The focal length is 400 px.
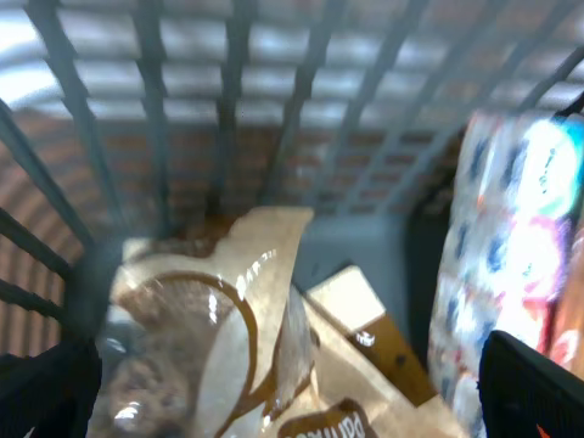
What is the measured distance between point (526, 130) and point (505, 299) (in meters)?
0.098

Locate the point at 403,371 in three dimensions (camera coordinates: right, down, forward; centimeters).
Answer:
(8.8, 12.1, 31.8)

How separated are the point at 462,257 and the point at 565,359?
0.256 feet

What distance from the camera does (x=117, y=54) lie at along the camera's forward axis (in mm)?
158

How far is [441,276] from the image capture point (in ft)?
0.941

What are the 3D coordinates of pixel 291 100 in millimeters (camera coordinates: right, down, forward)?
(-1, -63, 211)

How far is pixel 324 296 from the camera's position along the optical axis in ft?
1.068

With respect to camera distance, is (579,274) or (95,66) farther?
(579,274)

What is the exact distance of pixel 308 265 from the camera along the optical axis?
336 millimetres

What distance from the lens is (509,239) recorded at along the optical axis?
0.767 ft

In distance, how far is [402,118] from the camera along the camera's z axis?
24.6 centimetres

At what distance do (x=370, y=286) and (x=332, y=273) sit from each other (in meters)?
0.035

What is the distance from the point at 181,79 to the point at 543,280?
0.739 feet

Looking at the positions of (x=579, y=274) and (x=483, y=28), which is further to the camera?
(x=579, y=274)

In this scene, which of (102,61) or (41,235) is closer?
(102,61)

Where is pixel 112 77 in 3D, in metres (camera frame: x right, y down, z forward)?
(-0.079, -0.062, 0.168)

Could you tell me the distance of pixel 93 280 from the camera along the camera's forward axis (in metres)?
0.278

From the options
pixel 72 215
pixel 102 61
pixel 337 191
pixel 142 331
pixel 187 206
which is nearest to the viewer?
pixel 102 61

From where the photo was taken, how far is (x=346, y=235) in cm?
35.9

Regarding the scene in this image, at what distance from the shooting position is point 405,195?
13.51 inches

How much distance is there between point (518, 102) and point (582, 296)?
0.392 ft

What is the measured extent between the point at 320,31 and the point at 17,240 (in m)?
0.186

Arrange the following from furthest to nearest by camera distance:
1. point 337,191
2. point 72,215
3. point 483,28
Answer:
point 337,191 → point 72,215 → point 483,28
